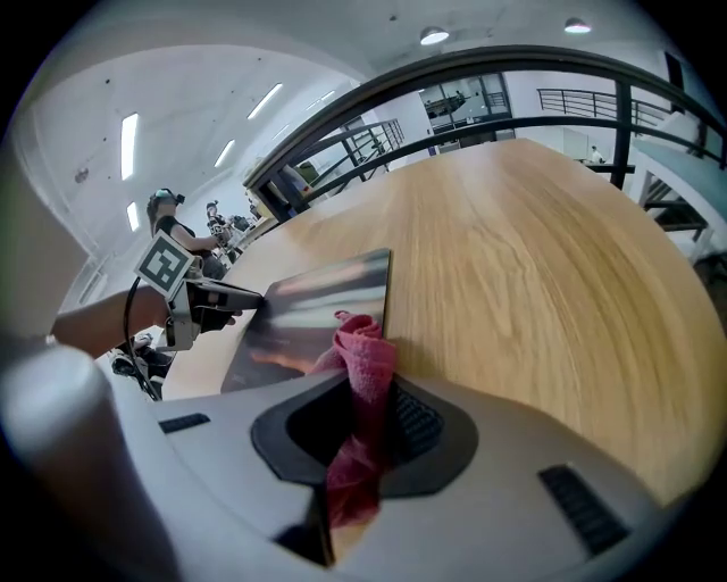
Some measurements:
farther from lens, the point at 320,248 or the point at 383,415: The point at 320,248.
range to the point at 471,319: 10.7 cm.
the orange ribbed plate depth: Not in frame.
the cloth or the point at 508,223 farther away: The point at 508,223.
